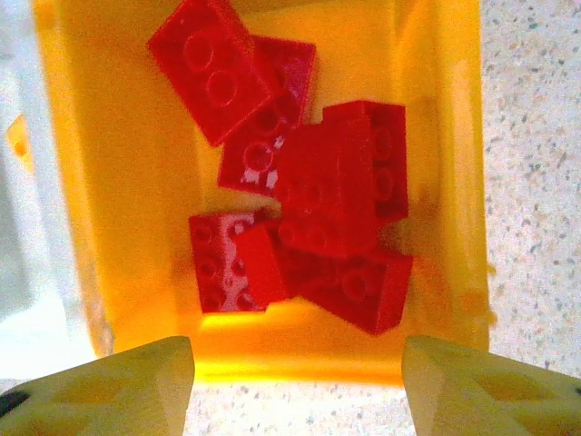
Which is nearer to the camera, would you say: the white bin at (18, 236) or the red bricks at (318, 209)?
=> the red bricks
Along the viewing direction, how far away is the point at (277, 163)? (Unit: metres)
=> 0.142 m
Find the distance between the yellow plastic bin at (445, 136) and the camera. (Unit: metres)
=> 0.098 m
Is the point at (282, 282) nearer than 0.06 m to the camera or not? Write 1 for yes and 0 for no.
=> 0
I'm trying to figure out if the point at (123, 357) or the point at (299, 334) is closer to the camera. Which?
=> the point at (123, 357)
